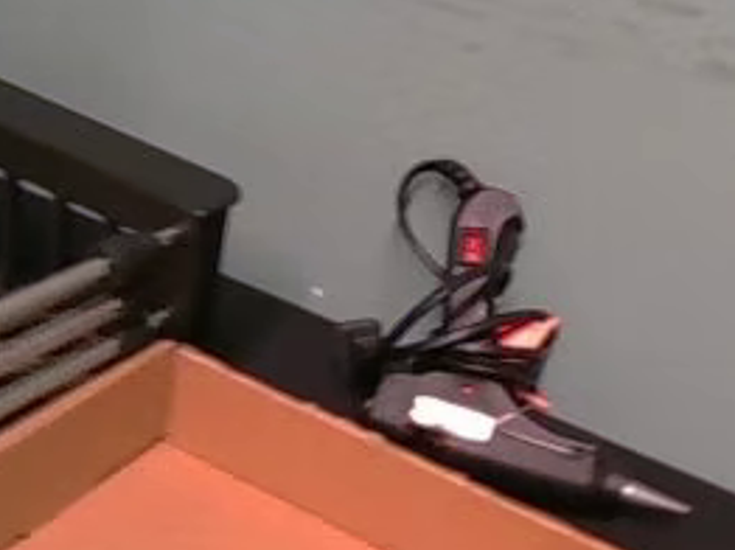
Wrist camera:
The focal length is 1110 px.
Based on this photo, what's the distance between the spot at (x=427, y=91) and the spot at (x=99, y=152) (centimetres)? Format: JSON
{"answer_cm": 12.6}
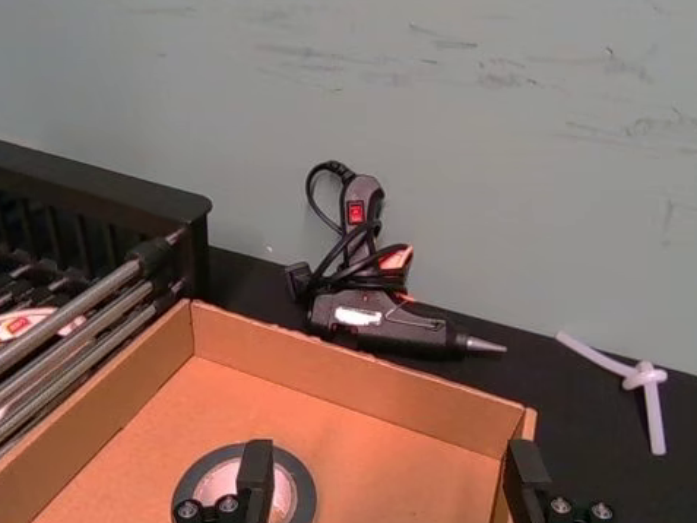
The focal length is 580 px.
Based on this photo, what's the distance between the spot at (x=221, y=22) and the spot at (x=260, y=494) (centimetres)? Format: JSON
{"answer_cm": 31.2}
